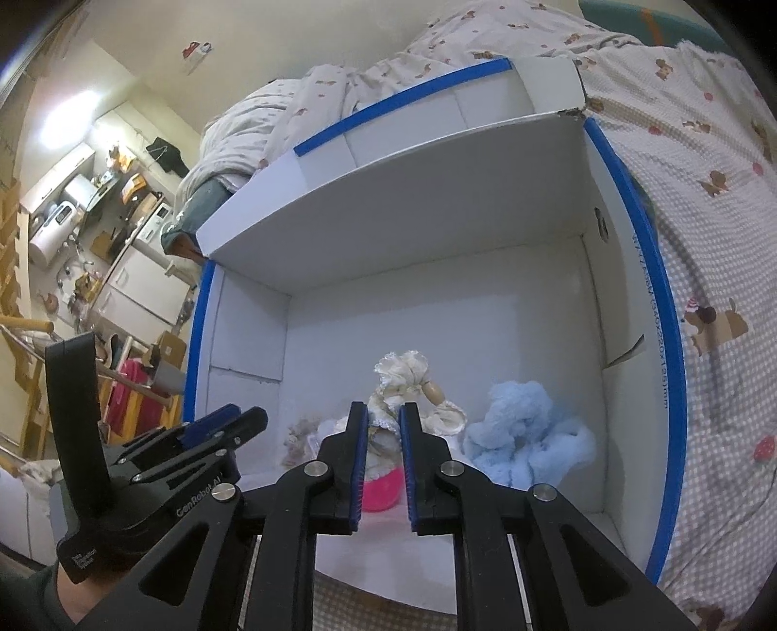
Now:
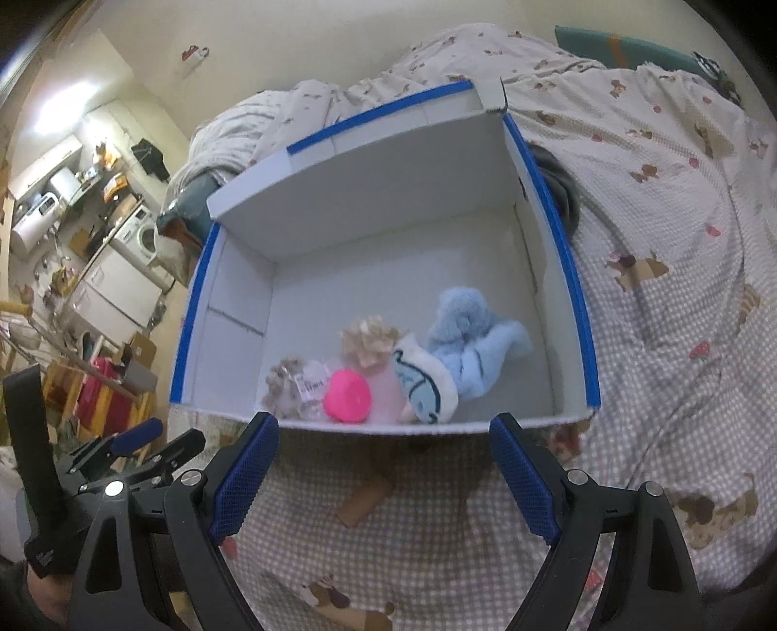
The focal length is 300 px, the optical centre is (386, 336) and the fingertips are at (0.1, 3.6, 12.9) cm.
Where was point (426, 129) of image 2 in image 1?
[477, 134]
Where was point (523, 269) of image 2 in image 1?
[591, 329]
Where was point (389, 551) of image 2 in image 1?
out of view
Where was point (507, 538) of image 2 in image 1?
out of view
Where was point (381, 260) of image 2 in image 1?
[414, 302]
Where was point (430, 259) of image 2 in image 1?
[475, 304]
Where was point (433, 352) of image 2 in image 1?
[475, 459]
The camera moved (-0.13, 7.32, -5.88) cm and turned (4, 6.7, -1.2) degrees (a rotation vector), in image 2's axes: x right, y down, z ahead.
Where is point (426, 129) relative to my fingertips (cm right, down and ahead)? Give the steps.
In image 1: (477, 134)
Lens distortion: too large to triangulate
Estimated depth ≈ 20.1 cm
Right of the camera ≈ 3.3 cm
Down from the camera ≈ -17.0 cm
From the fingertips = (right, down, depth) − fingertips = (3.3, -17.0, 20.1) − (0.1, 3.6, 12.9) = (3.2, -20.6, 7.2) cm
Between the fingers? no
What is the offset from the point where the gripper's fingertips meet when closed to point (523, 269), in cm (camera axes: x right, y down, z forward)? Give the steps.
In image 1: (591, 329)
Lens distortion: too large to triangulate
Estimated depth ≈ 25.2 cm
Right of the camera ≈ 12.7 cm
Down from the camera ≈ -6.3 cm
From the fingertips = (right, down, depth) − fingertips = (12.7, -6.3, 25.2) − (0.1, 3.6, 12.9) = (12.6, -9.9, 12.3) cm
Between the fingers? no
